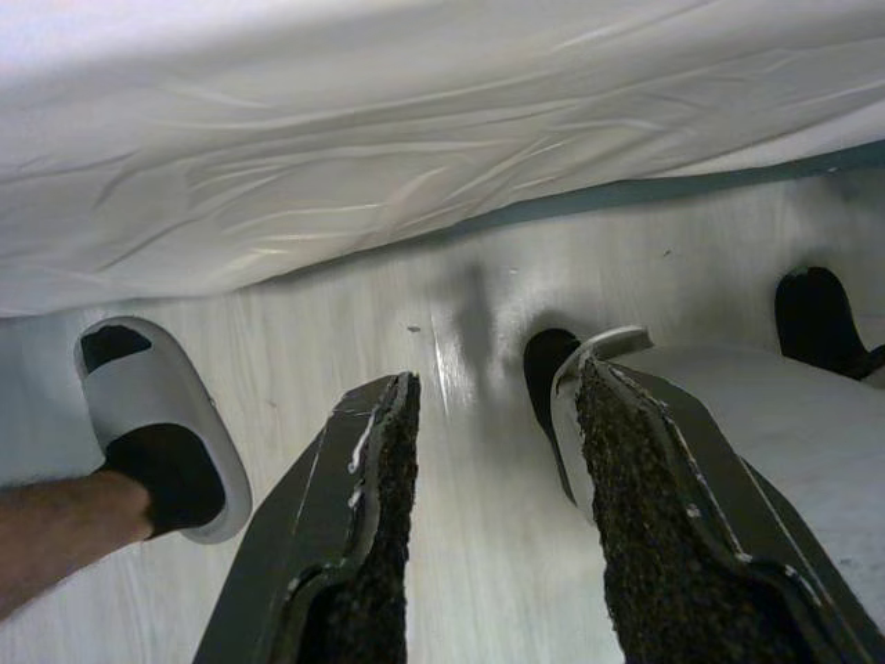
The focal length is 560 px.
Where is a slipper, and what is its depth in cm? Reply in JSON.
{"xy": [161, 435], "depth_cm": 54.8}
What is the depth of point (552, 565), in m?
0.619
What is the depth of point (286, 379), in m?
0.596
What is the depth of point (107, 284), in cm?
37.5
